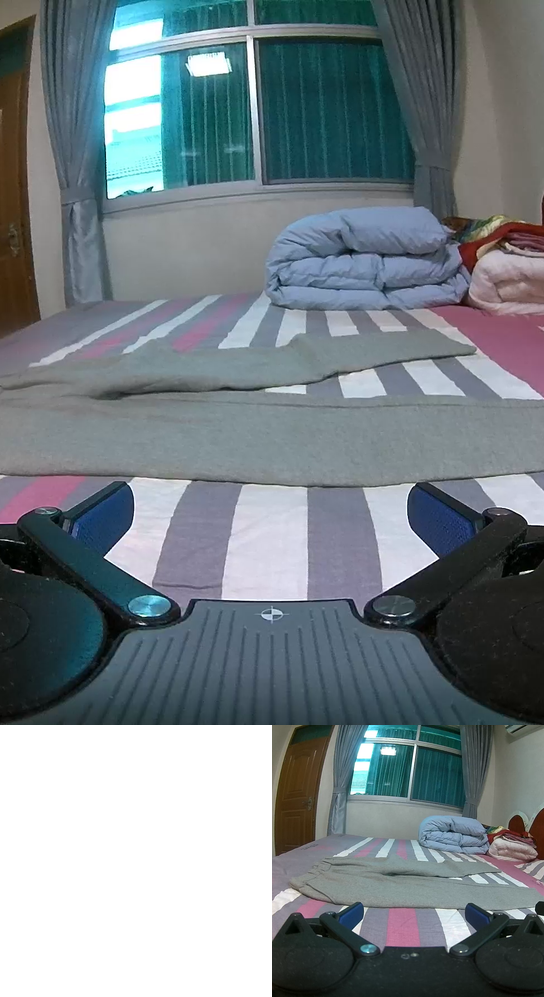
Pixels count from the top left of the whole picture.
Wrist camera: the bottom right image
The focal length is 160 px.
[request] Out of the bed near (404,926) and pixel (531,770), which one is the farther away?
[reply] pixel (531,770)
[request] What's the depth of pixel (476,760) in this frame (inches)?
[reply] 64.5 inches
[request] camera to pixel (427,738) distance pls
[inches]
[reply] 66.1 inches
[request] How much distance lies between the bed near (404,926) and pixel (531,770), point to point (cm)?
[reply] 187.5 centimeters
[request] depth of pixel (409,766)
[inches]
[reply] 70.1 inches
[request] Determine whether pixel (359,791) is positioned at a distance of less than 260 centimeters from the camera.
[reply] yes
